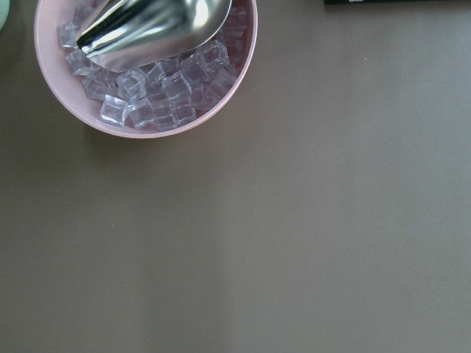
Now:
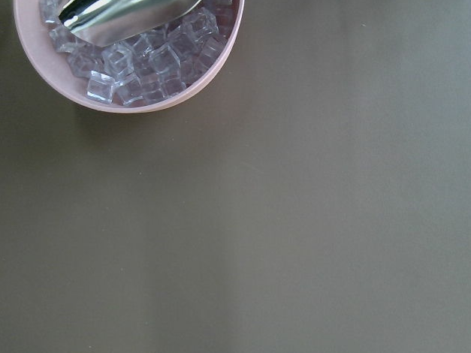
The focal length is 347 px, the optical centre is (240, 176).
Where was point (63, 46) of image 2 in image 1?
[79, 70]
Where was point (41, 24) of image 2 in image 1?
[59, 48]
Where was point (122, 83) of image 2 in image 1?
[134, 108]
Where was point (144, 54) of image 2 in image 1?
[157, 80]
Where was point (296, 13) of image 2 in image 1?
[301, 44]
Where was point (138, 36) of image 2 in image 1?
[153, 64]
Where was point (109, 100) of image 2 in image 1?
[121, 123]
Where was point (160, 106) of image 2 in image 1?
[173, 133]
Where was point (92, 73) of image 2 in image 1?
[106, 97]
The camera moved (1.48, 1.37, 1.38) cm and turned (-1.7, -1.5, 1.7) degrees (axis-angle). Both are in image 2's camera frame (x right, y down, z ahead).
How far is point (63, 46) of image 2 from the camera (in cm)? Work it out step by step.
In image 1: (79, 70)
Lens distortion: small
Corrected for the turn = (79, 70) rotated by (1.7, 1.5, -1.7) degrees = (85, 65)
Shift in x = 85 - 63 = 22 px
Pixels from centre = 85 - 240 = -155 px
Depth = (focal length * move right - pixels from centre * move ahead) / shift = (347 * 1.48 - (-155) * 1.38) / 22 = (513.56 - (-213.9)) / 22 = 727.46 / 22 = 33.1 cm
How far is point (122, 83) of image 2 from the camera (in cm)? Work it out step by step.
In image 1: (134, 108)
Lens distortion: small
Corrected for the turn = (134, 108) rotated by (1.7, 1.5, -1.7) degrees = (141, 101)
Shift in x = 141 - 122 = 19 px
Pixels from centre = 141 - 240 = -99 px
Depth = (focal length * move right - pixels from centre * move ahead) / shift = (347 * 1.48 - (-99) * 1.38) / 19 = (513.56 - (-136.62)) / 19 = 650.18 / 19 = 34.2 cm
